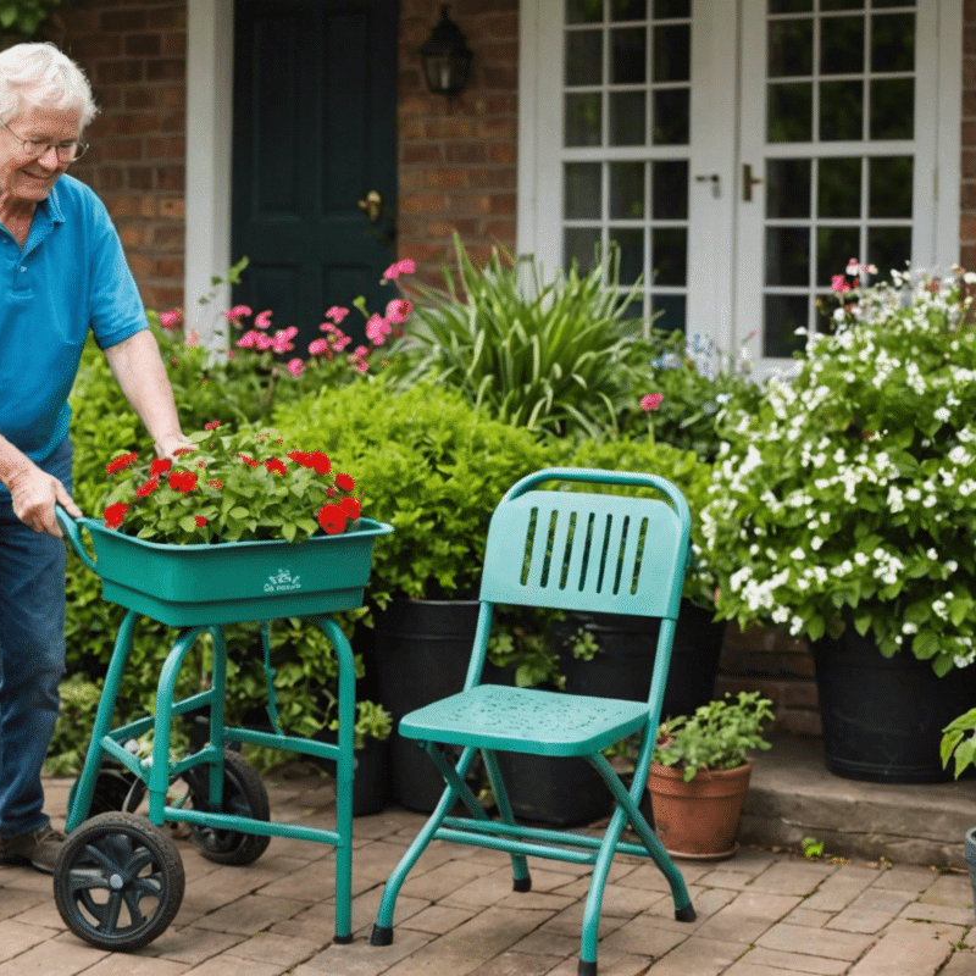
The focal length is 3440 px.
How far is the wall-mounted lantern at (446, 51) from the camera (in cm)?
1343.0
